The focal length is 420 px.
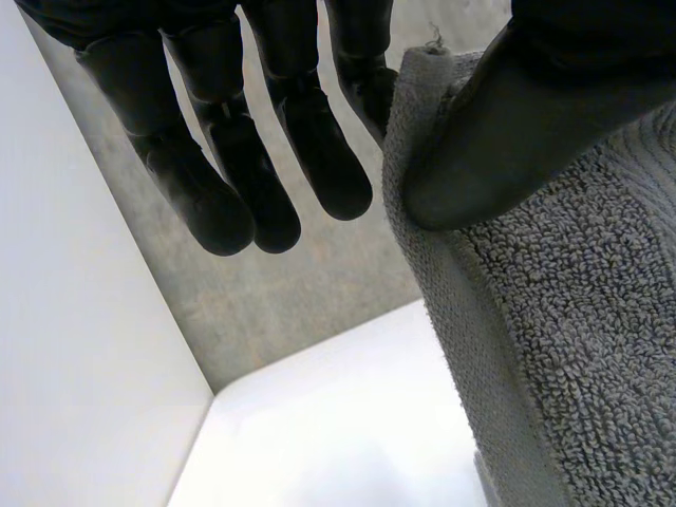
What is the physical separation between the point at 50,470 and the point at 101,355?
14.0 centimetres

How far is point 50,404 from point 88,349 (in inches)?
3.29

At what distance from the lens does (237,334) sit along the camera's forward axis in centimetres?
68.7

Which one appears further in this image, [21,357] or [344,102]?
[344,102]

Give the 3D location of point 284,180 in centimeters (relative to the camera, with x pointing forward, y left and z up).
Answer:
(65.8, 8.6, 12.2)

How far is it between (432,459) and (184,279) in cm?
48.8

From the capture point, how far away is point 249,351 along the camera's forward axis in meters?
0.692

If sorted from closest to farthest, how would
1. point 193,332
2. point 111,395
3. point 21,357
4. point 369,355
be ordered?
point 21,357 → point 111,395 → point 369,355 → point 193,332

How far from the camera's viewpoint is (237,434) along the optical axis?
1.668 ft

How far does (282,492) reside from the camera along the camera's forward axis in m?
0.366

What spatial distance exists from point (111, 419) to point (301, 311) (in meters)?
0.330

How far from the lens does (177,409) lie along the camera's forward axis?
550 millimetres

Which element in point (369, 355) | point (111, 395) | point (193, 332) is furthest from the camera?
point (193, 332)

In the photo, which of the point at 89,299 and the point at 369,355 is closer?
the point at 89,299

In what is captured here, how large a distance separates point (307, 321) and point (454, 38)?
510mm

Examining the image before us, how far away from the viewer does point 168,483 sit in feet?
1.486

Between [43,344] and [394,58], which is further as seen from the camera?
[394,58]

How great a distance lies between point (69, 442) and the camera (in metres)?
0.355

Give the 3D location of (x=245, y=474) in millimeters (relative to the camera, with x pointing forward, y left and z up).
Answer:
(419, 95, -222)

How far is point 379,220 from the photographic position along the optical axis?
681 millimetres

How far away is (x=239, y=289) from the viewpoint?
2.223 ft

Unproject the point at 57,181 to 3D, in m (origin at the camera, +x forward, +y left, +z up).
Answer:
(0.506, 0.347, 0.094)

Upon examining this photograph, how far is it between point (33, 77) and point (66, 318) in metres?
0.361
